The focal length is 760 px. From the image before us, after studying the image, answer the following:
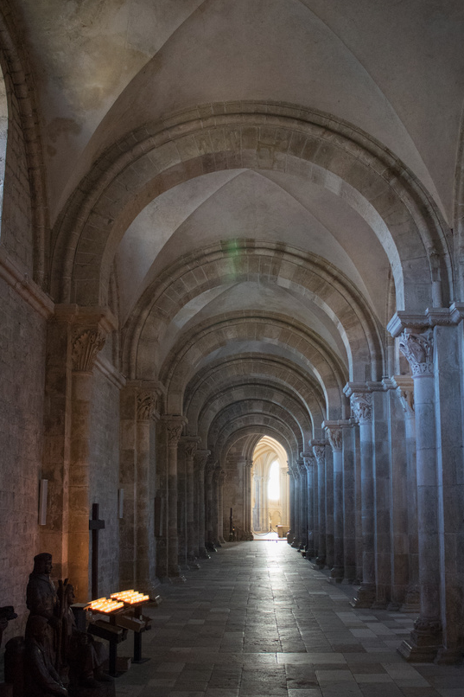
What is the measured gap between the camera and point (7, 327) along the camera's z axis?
8.30 meters

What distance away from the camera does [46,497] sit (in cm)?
939

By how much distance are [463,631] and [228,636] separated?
11.3 ft

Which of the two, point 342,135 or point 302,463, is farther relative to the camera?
point 302,463

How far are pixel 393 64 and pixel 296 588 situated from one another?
11.8 meters

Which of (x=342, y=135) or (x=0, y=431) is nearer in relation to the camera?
(x=0, y=431)

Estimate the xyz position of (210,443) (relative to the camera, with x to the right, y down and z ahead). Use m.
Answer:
(-1.00, 4.41, 35.44)

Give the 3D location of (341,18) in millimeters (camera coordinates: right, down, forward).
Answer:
(1296, -3884, 9055)

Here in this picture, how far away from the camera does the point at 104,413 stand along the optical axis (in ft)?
43.7

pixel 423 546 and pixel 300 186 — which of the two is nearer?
pixel 423 546

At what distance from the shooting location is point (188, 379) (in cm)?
2256

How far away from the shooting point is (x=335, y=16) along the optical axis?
29.7 feet

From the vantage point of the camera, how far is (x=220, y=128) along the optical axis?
11.2m

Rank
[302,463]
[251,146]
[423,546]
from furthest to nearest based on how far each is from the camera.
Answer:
1. [302,463]
2. [251,146]
3. [423,546]

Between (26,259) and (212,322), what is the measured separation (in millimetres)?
12340

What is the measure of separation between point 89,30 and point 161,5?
89 cm

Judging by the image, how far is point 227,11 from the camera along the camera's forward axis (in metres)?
9.20

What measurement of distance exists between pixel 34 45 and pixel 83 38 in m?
0.58

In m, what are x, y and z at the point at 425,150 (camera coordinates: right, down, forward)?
(2.48, -2.54, 9.78)

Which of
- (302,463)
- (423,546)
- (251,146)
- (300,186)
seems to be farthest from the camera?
(302,463)

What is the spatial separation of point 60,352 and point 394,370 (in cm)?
672

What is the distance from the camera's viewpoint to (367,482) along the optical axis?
1508cm

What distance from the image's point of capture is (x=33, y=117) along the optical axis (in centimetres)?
950
